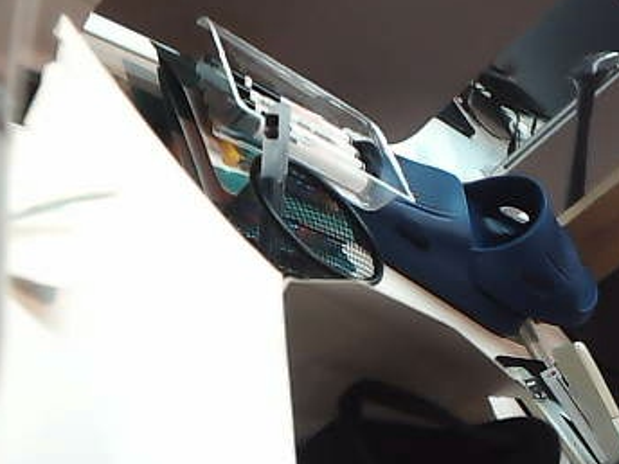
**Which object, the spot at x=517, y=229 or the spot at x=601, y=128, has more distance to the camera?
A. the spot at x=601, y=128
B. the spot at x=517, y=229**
A.

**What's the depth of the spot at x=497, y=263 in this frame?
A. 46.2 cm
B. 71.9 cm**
B.

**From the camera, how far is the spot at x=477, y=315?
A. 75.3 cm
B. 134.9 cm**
A.

